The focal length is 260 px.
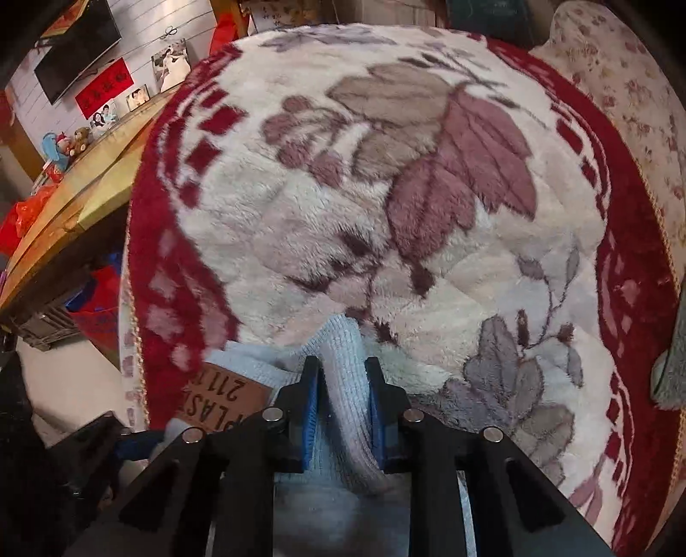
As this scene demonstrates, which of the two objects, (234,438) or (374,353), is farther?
(374,353)

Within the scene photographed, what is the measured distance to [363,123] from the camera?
12.9 centimetres

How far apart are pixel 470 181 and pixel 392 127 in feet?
0.184

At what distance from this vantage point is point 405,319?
0.506ft

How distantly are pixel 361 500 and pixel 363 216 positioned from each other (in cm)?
13.4

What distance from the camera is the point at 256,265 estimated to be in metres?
0.148

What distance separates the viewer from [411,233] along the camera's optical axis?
0.140m

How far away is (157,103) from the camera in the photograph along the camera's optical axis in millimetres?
569

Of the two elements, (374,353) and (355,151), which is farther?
(374,353)

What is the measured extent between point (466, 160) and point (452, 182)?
0.019 meters

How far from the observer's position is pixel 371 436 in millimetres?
86

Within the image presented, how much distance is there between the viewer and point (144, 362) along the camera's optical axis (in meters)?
0.153

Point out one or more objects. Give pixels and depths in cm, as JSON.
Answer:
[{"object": "grey pants", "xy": [343, 386], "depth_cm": 9.9}]

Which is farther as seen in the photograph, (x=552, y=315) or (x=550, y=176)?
(x=552, y=315)

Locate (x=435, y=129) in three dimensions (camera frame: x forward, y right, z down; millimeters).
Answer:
(127, 57, -99)

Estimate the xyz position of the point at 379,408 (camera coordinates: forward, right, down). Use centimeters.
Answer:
(8.3, 1.4, 3.9)

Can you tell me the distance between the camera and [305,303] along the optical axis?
158 millimetres

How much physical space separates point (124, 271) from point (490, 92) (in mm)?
325
